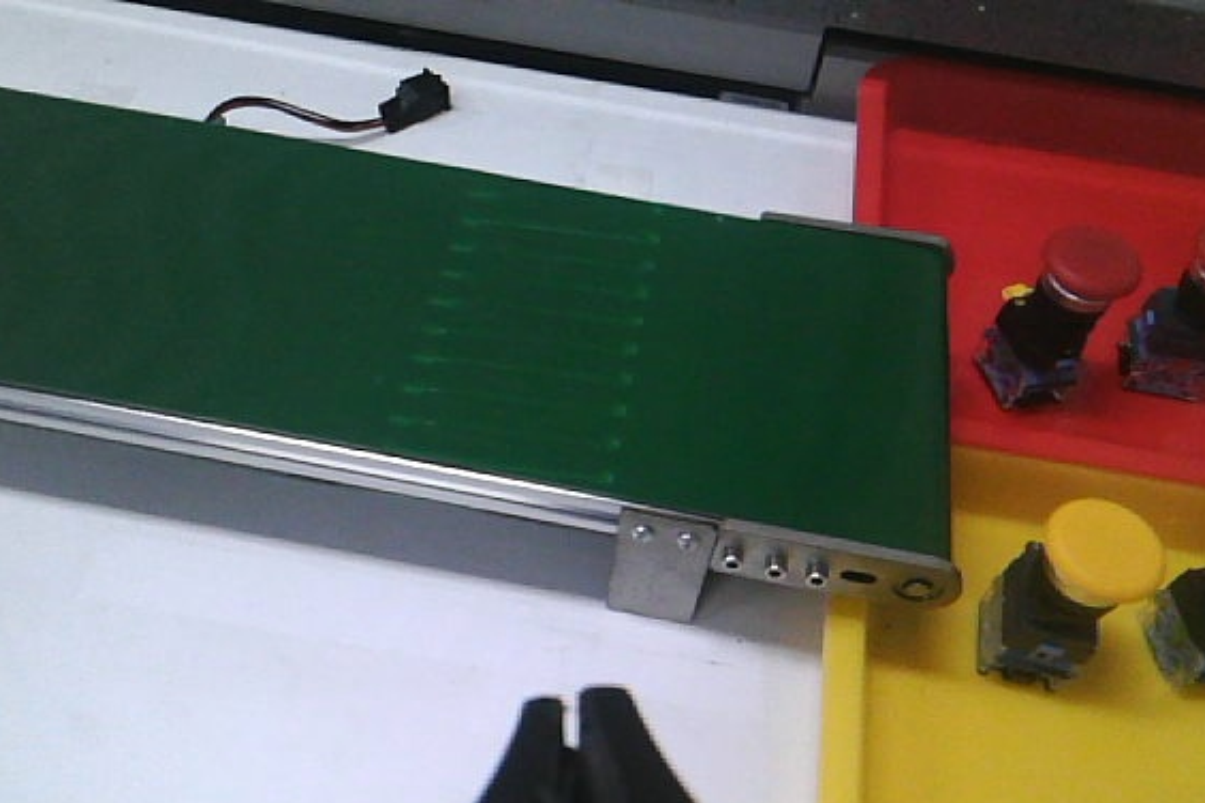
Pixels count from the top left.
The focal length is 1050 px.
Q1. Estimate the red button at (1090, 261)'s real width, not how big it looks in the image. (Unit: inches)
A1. 1.4

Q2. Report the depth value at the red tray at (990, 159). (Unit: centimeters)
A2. 56.5

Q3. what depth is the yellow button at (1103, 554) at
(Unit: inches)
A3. 13.2

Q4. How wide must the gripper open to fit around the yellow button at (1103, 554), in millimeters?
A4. 36

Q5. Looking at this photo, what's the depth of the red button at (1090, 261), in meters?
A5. 0.410

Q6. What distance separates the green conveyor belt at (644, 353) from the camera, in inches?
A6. 15.2

